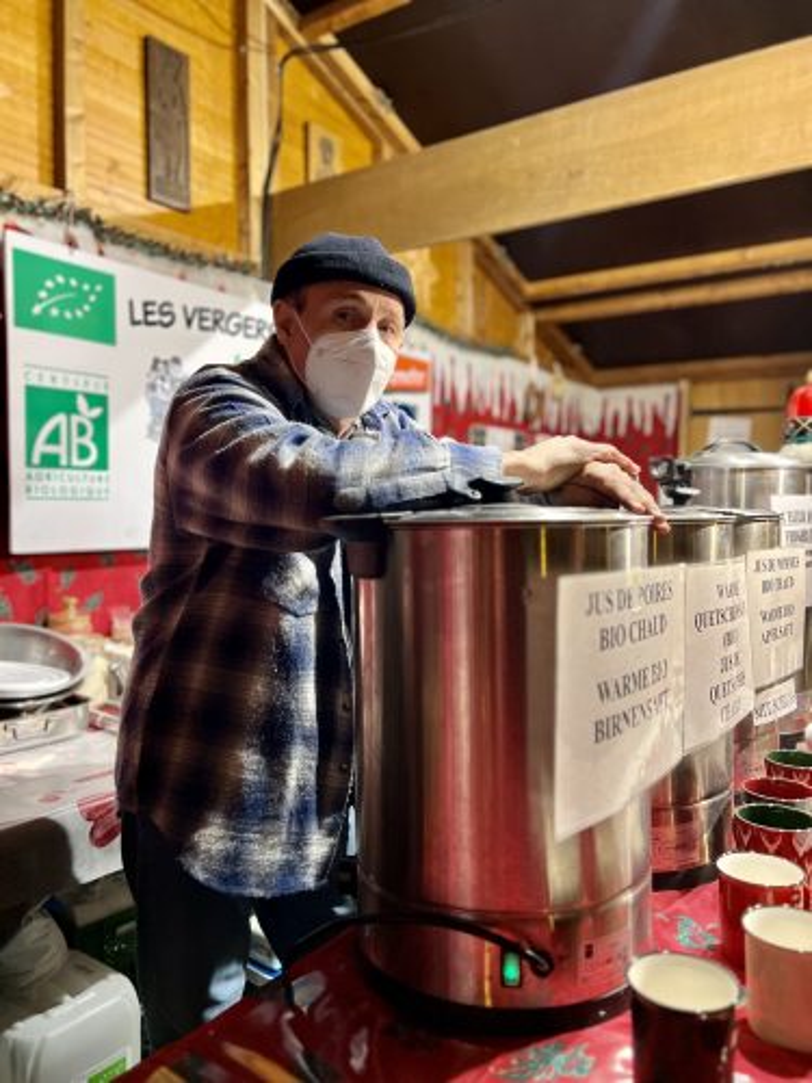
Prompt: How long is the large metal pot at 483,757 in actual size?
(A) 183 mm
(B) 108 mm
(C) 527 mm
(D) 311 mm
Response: (C)

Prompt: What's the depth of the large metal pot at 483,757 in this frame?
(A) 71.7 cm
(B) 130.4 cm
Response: (B)

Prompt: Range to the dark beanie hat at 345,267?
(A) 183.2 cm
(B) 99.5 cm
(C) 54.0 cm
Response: (A)

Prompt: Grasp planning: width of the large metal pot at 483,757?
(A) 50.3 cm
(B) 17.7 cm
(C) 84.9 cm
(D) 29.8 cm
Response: (D)

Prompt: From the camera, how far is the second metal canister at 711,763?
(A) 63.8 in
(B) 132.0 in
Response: (A)

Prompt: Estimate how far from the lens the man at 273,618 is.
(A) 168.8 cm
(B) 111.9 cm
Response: (A)

